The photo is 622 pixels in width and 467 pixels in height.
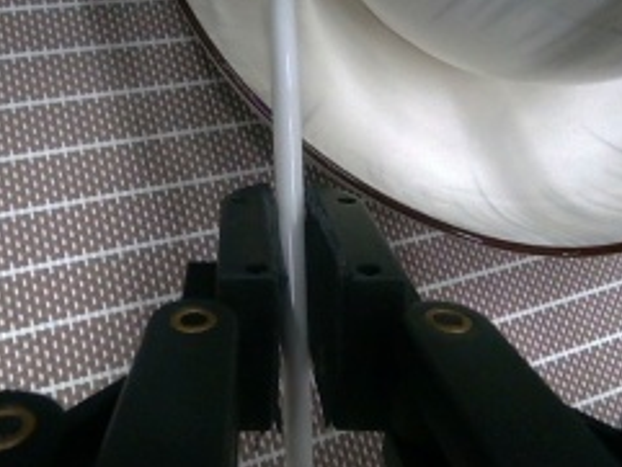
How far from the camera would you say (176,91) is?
13.5 centimetres

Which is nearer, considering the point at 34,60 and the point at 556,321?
the point at 34,60

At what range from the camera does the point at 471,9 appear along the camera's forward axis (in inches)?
4.05

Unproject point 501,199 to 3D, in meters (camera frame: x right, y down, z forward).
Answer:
(0.046, -0.009, 0.147)

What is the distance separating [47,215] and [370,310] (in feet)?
0.264

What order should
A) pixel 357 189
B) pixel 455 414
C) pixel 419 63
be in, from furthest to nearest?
pixel 419 63 > pixel 357 189 > pixel 455 414

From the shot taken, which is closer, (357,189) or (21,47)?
(357,189)

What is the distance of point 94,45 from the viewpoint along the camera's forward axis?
0.426 feet

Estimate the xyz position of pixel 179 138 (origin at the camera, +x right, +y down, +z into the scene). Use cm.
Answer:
(-3.2, -2.3, 13.3)

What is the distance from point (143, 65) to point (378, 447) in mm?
106

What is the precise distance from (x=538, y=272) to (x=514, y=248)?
4.8 centimetres

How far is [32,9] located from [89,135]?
0.117 ft

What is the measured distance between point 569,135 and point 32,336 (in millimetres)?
149

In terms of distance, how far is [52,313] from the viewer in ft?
0.370

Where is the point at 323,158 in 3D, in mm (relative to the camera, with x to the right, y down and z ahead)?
(2, -12, 94)

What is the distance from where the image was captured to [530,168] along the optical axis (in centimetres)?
15.7

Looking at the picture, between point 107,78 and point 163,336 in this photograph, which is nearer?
point 163,336

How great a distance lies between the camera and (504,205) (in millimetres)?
145

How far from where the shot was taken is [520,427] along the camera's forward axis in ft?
0.181

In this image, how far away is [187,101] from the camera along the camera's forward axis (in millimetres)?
136

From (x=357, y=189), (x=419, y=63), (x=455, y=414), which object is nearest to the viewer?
(x=455, y=414)

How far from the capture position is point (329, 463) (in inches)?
5.03

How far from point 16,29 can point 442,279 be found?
0.122m
